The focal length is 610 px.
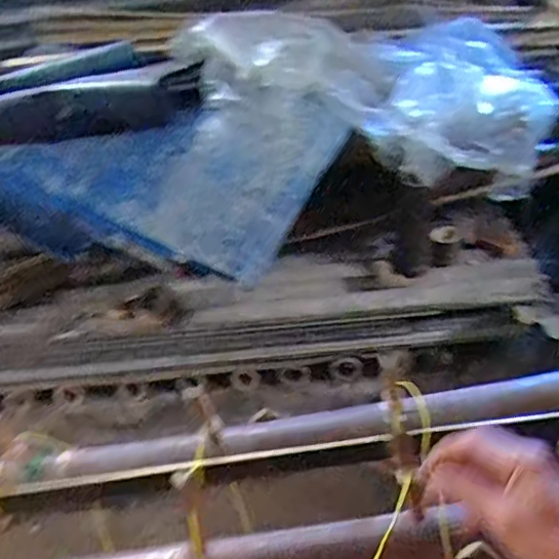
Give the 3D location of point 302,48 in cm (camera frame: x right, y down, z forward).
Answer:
(4.1, -42.2, 112.8)

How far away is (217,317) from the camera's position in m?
1.463

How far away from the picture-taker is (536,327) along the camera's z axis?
132.9cm

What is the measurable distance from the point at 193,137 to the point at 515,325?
80.4 centimetres

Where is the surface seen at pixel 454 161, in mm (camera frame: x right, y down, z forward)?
(342, -230, 1196)

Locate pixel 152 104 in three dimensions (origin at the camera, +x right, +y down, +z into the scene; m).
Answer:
(-0.240, -0.331, 1.164)

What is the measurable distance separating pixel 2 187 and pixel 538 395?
1127 mm

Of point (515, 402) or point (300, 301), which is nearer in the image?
point (515, 402)

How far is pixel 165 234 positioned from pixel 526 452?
36.56 inches

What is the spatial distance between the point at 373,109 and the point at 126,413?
1.010m

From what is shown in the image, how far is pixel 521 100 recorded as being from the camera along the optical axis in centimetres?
112.9

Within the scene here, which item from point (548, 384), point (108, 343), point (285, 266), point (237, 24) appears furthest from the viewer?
point (108, 343)

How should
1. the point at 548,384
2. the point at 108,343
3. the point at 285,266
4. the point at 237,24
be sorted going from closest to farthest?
1. the point at 548,384
2. the point at 237,24
3. the point at 285,266
4. the point at 108,343

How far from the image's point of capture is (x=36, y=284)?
1522 mm

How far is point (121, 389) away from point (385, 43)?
1051 mm

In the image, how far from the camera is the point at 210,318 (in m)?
1.466

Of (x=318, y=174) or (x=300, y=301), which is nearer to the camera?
(x=318, y=174)

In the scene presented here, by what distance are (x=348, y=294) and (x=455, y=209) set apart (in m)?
0.323

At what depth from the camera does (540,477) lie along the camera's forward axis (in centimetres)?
37.3

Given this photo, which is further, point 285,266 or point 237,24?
point 285,266

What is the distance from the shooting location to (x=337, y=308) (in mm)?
1524

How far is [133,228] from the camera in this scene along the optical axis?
1201mm

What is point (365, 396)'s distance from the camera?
5.382 ft
